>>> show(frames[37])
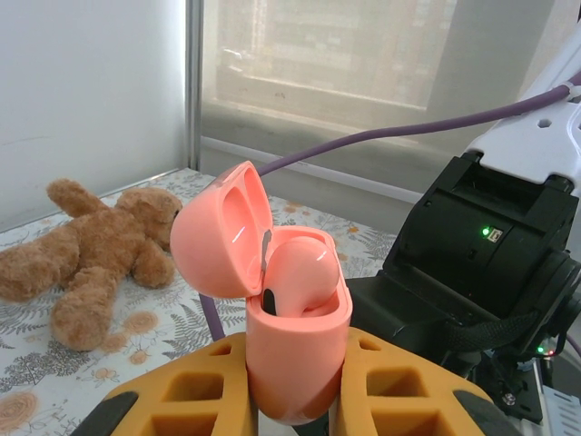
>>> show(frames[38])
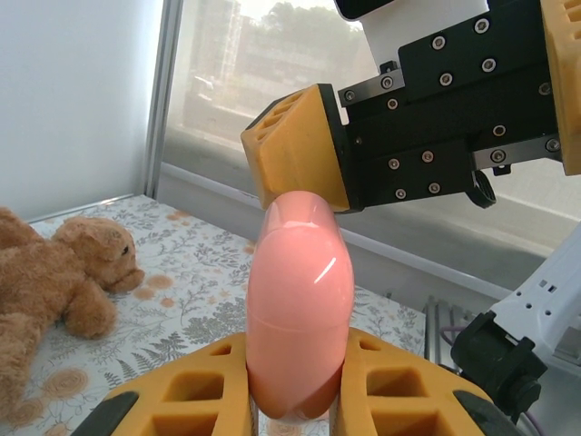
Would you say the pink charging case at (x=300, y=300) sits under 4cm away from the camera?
no

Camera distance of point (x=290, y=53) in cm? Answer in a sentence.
From where the picture was taken, point (x=290, y=53) is about 78.0cm away.

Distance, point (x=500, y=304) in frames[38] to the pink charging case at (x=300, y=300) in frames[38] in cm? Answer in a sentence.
Measured in 3D, the distance from point (x=500, y=304) in frames[38] to the pink charging case at (x=300, y=300) in frames[38] is 43.4cm.

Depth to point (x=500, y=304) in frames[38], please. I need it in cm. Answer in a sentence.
The depth of point (x=500, y=304) in frames[38] is 41.0cm.

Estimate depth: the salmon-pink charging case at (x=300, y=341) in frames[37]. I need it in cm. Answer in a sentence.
From where the picture was taken, the salmon-pink charging case at (x=300, y=341) in frames[37] is about 6.3cm away.

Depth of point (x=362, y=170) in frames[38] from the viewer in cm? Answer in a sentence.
The distance between the camera and point (x=362, y=170) in frames[38] comes out to 17.7cm.

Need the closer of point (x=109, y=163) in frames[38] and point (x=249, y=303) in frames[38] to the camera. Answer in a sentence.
Looking at point (x=109, y=163) in frames[38] and point (x=249, y=303) in frames[38], the camera sits closer to point (x=249, y=303) in frames[38].

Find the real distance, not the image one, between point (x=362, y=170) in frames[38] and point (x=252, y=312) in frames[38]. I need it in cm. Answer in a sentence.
Going straight from point (x=362, y=170) in frames[38] to point (x=252, y=312) in frames[38] covers 12.5cm.

